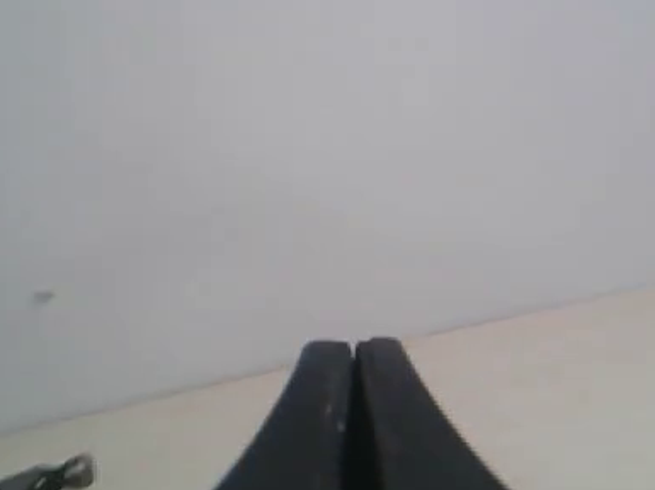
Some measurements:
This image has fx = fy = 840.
Q1. Could you estimate how far the surface at (199, 216) is from the camera (meters)?
A1. 0.697 meters

Q2. The surface at (172, 274) is how far from the camera (meters)?
A2. 0.724 meters

Q3. What is the distance between the camera and the surface at (545, 415) (meters)?
A3. 0.561 meters

